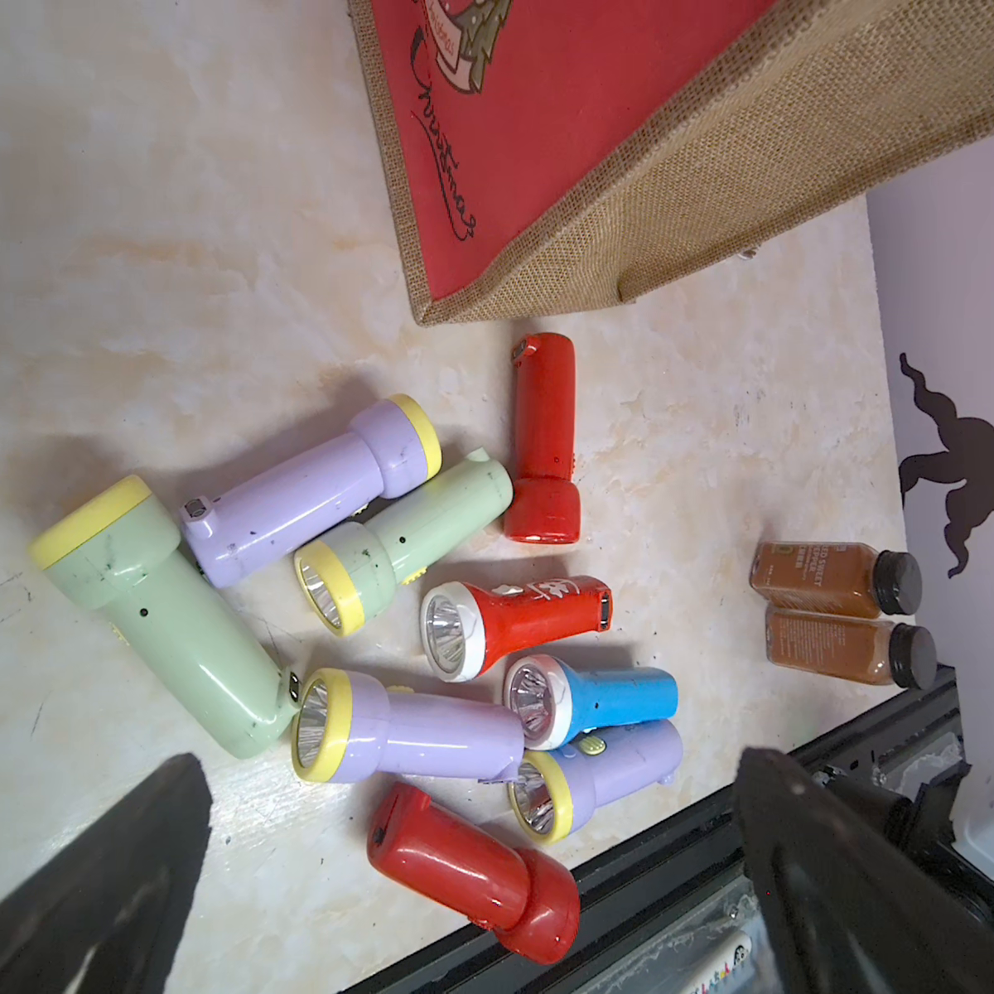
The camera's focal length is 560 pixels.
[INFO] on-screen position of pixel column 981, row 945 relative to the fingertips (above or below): below
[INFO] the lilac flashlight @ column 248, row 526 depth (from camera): 239 millimeters
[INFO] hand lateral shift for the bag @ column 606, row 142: right by 52 millimeters
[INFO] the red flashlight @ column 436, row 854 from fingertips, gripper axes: left by 15 millimeters; down by 190 millimeters; forward by 103 millimeters
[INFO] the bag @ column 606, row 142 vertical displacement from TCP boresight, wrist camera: up by 99 millimeters
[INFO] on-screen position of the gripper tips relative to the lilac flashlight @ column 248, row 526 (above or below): below
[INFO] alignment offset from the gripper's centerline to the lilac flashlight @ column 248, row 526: left by 94 millimeters; down by 37 millimeters
